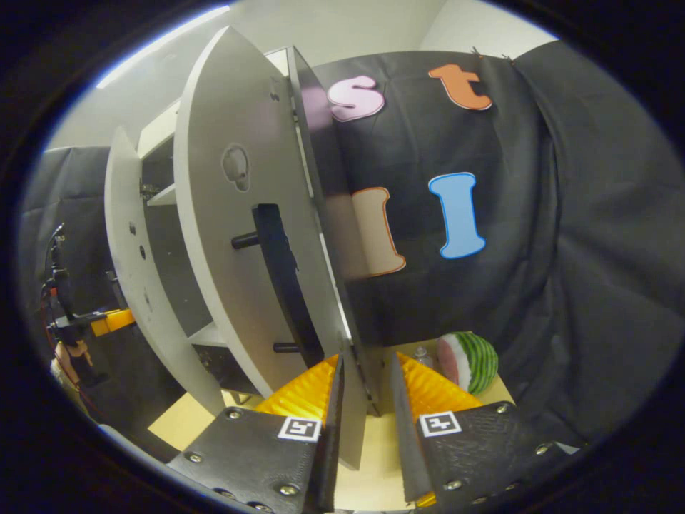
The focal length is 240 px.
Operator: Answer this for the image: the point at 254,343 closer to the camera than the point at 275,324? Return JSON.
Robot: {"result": true}
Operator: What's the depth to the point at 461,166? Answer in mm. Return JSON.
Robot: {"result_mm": 510}
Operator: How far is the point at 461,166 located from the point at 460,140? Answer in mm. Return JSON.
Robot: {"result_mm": 86}
